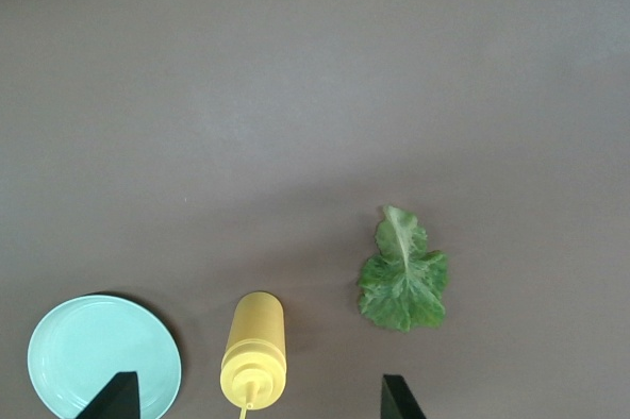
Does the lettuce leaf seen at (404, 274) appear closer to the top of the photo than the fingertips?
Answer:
Yes
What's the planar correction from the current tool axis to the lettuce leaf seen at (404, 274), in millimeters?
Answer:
156 mm to the right, 32 mm down
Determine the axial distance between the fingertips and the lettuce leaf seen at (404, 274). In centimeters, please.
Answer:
Approx. 35.1 cm
